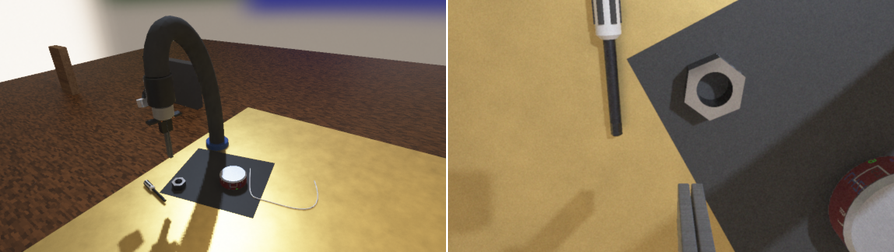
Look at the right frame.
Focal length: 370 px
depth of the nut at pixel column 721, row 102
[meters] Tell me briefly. Roughly 0.262 m.
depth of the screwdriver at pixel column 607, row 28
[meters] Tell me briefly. Roughly 0.240 m.
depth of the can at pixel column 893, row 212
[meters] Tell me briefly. Roughly 0.269 m.
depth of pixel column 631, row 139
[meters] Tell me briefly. Roughly 0.285 m.
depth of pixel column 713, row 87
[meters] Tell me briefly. Roughly 0.272 m.
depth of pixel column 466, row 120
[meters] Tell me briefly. Roughly 0.278 m.
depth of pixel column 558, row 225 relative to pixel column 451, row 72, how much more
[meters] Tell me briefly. About 0.044 m.
